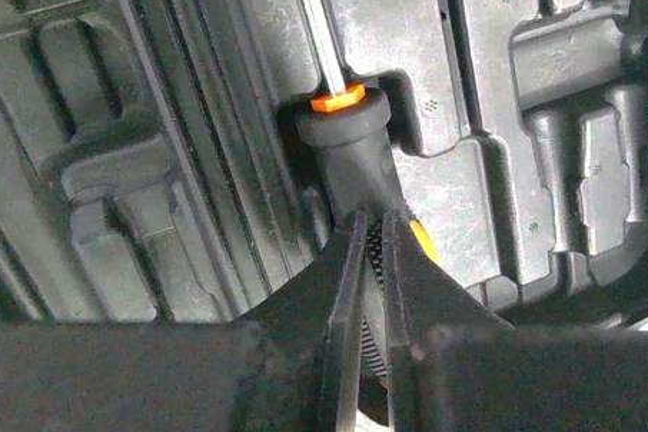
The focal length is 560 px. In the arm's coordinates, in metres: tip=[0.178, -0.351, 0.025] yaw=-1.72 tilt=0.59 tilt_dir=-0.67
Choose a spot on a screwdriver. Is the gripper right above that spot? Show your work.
Screwdriver: pixel (345, 125)
Spot straight below the gripper: (370, 221)
Offset right in the picture ≈ -0.010 m
Offset up in the picture ≈ 0.031 m
Picture right, in the arm's axes = (cos(yaw), sin(yaw)) = (cos(-1.72), sin(-1.72)) = (-0.149, -0.989)
Picture up, in the arm's axes = (-sin(yaw), cos(yaw)) = (0.989, -0.149)
Move = offset right × picture right + offset up × picture up = -0.010 × (-0.149, -0.989) + 0.031 × (0.989, -0.149) = (0.032, 0.005) m
Goal = tip + move = (0.178, -0.351) + (0.032, 0.005) = (0.210, -0.346) m
Distance to move = √(0.032² + 0.005²) = 0.032 m
Lined up (within 0.02 m)? 0.032 ≥ 0.02, so no
